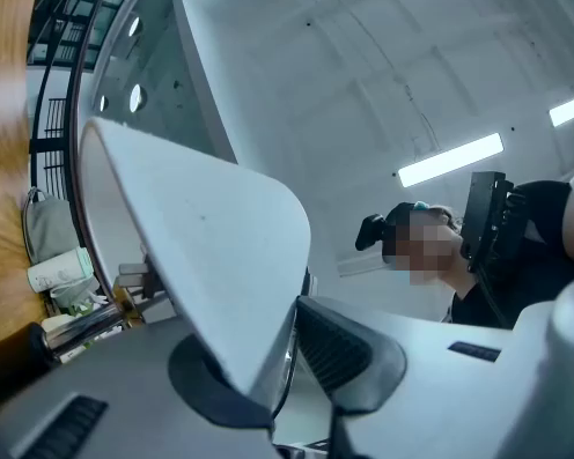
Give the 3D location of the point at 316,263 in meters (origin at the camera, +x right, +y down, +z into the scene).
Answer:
(0.381, 0.441, 2.248)

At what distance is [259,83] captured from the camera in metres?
2.23

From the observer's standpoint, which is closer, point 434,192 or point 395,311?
point 434,192

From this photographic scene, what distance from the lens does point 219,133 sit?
53.48 inches

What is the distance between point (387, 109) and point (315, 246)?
7.180 ft

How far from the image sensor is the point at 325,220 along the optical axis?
2.73 m

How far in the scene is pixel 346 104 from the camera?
2.10 metres

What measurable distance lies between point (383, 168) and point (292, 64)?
227.4 cm

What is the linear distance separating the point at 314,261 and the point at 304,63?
3086 mm

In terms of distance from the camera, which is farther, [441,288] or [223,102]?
[441,288]

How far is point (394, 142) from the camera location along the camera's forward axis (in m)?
1.97

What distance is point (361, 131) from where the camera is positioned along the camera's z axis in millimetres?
2132

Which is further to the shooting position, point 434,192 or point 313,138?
point 313,138

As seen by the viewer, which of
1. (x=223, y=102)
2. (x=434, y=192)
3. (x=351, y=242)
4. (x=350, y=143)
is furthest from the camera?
(x=351, y=242)

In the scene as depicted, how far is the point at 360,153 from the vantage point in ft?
7.33

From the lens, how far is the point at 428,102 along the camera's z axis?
1.58 m

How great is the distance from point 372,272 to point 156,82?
18.608 ft

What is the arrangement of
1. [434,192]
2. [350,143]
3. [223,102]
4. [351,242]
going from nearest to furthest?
[223,102] → [434,192] → [350,143] → [351,242]

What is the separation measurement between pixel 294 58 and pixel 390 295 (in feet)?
13.51

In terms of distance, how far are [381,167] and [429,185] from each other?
2.341 ft

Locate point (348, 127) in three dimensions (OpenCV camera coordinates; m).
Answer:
(0.904, -1.474, 2.198)

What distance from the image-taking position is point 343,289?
267.8 centimetres

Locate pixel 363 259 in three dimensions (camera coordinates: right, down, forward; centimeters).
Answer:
(110.3, 45.0, 239.3)
